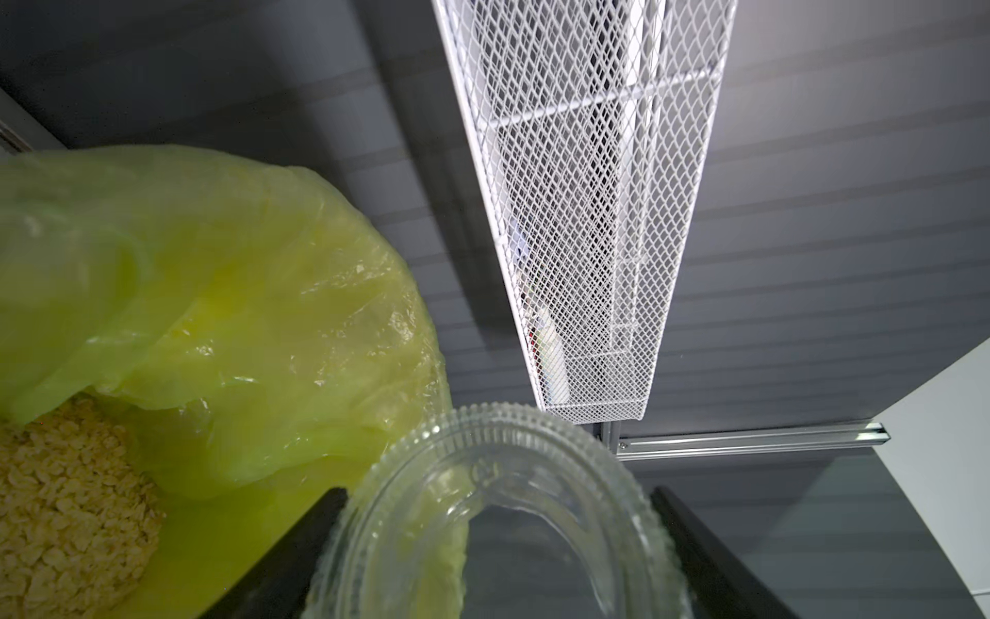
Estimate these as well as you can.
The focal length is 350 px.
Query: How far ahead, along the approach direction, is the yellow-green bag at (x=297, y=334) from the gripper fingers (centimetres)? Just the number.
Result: 10.7
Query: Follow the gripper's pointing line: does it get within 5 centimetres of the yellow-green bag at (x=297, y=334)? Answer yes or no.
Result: No
